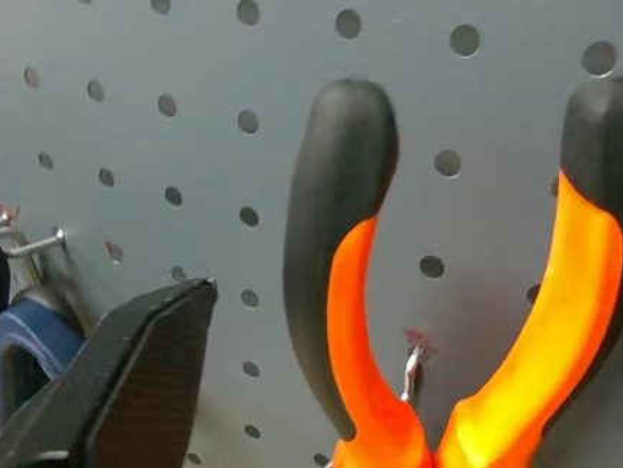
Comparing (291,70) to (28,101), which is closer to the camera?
(291,70)

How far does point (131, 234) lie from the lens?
17.4 cm

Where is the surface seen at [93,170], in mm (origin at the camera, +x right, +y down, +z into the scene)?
(-63, -18, 172)

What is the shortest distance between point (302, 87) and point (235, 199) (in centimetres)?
3.6

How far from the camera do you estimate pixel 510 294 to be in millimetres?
124

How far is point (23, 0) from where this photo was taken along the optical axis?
0.161m

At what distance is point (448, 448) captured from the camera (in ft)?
0.391

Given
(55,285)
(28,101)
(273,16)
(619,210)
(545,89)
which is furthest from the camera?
(55,285)

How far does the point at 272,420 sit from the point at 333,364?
0.088m

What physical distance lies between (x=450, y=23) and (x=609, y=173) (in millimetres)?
49

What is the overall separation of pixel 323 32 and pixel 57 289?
13.2 centimetres

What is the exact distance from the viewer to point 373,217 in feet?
0.272

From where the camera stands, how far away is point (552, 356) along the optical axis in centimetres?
9.6

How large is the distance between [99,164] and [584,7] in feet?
0.432

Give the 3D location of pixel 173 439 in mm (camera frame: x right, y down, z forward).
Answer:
(-20, 29, 83)

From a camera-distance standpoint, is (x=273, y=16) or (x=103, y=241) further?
(x=103, y=241)

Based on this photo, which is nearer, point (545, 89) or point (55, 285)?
point (545, 89)

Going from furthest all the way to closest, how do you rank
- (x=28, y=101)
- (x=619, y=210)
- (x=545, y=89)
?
(x=28, y=101), (x=545, y=89), (x=619, y=210)

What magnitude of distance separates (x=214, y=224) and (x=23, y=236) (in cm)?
8.2

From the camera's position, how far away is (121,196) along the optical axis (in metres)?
0.170

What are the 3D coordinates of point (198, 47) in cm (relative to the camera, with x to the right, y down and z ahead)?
(-2.7, -4.4, 13.9)

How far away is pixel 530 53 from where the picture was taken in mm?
106

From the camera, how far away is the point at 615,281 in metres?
0.087
